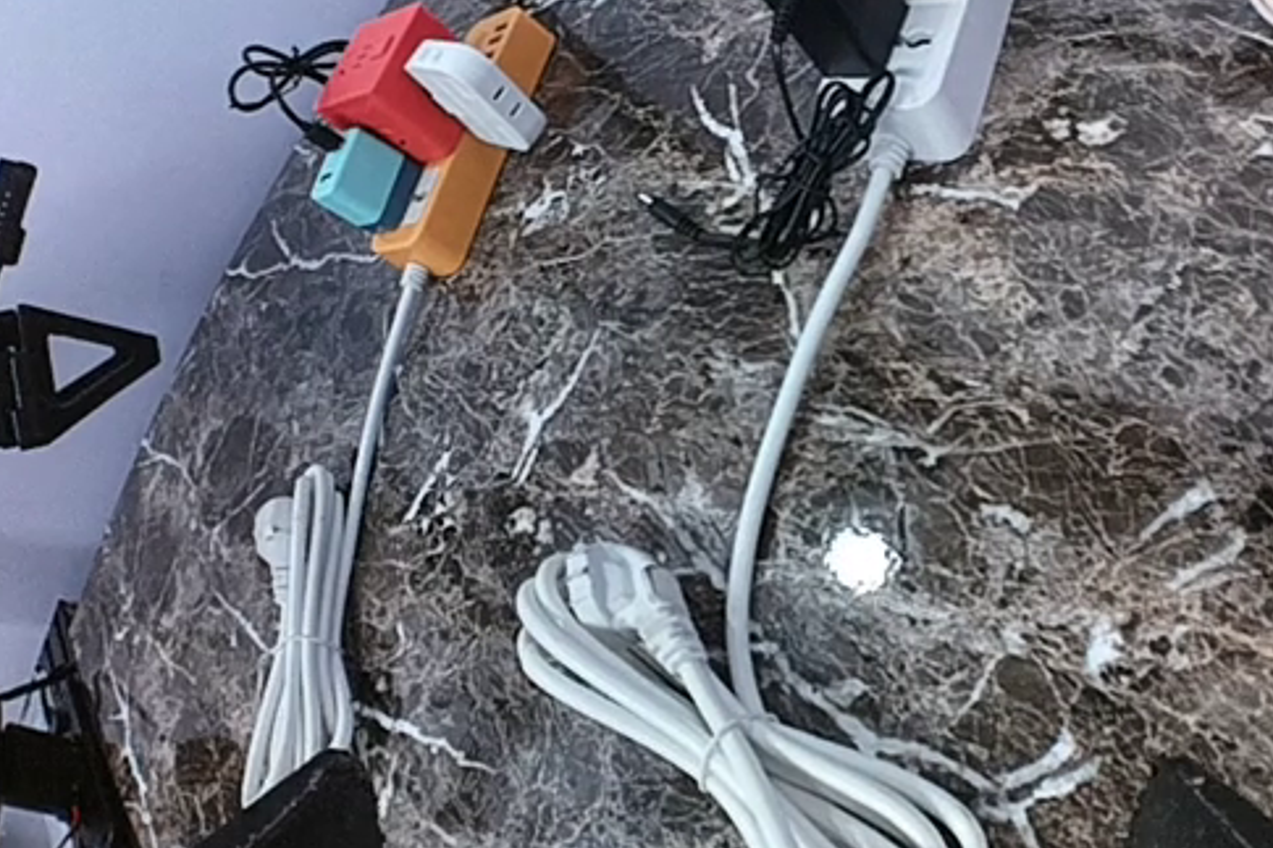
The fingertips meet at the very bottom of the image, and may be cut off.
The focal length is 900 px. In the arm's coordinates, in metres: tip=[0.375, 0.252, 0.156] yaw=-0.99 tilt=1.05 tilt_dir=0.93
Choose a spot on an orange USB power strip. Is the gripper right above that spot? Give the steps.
Orange USB power strip: at (431, 240)
Spot straight below the gripper: (1050, 804)
Error right in the image ≈ -0.261 m
Error up in the image ≈ 0.261 m
Image right, in the arm's axes = (cos(yaw), sin(yaw)) = (cos(-0.99), sin(-0.99)) = (0.549, -0.836)
Image up, in the arm's axes = (-sin(yaw), cos(yaw)) = (0.836, 0.549)
Move = error right · image right + error up · image up = -0.261 · (0.549, -0.836) + 0.261 · (0.836, 0.549) = (0.075, 0.361) m
Goal = tip + move = (0.375, 0.252) + (0.075, 0.361) = (0.450, 0.613) m
Distance to move = √(0.075² + 0.361²) = 0.369 m
Lined up (within 0.02 m)? 0.369 ≥ 0.02, so no
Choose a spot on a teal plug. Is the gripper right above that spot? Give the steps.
Teal plug: at (363, 177)
Spot straight below the gripper: (1050, 804)
Error right in the image ≈ -0.279 m
Error up in the image ≈ 0.284 m
Image right, in the arm's axes = (cos(yaw), sin(yaw)) = (cos(-0.99), sin(-0.99)) = (0.549, -0.836)
Image up, in the arm's axes = (-sin(yaw), cos(yaw)) = (0.836, 0.549)
Move = error right · image right + error up · image up = -0.279 · (0.549, -0.836) + 0.284 · (0.836, 0.549) = (0.084, 0.389) m
Goal = tip + move = (0.375, 0.252) + (0.084, 0.389) = (0.459, 0.641) m
Distance to move = √(0.084² + 0.389²) = 0.398 m
Lined up (within 0.02 m)? 0.398 ≥ 0.02, so no
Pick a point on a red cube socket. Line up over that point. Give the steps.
Red cube socket: at (374, 95)
Spot straight below the gripper: (1050, 804)
Error right in the image ≈ -0.249 m
Error up in the image ≈ 0.304 m
Image right, in the arm's axes = (cos(yaw), sin(yaw)) = (cos(-0.99), sin(-0.99)) = (0.549, -0.836)
Image up, in the arm's axes = (-sin(yaw), cos(yaw)) = (0.836, 0.549)
Move = error right · image right + error up · image up = -0.249 · (0.549, -0.836) + 0.304 · (0.836, 0.549) = (0.117, 0.375) m
Goal = tip + move = (0.375, 0.252) + (0.117, 0.375) = (0.492, 0.627) m
Distance to move = √(0.117² + 0.375²) = 0.393 m
Lined up already (within 0.02 m)? 0.393 ≥ 0.02, so no
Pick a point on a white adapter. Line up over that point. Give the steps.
White adapter: at (468, 85)
Spot straight below the gripper: (1050, 804)
Error right in the image ≈ -0.193 m
Error up in the image ≈ 0.289 m
Image right, in the arm's axes = (cos(yaw), sin(yaw)) = (cos(-0.99), sin(-0.99)) = (0.549, -0.836)
Image up, in the arm's axes = (-sin(yaw), cos(yaw)) = (0.836, 0.549)
Move = error right · image right + error up · image up = -0.193 · (0.549, -0.836) + 0.289 · (0.836, 0.549) = (0.136, 0.320) m
Goal = tip + move = (0.375, 0.252) + (0.136, 0.320) = (0.511, 0.572) m
Distance to move = √(0.136² + 0.320²) = 0.348 m
Lined up already (within 0.02 m)? 0.348 ≥ 0.02, so no
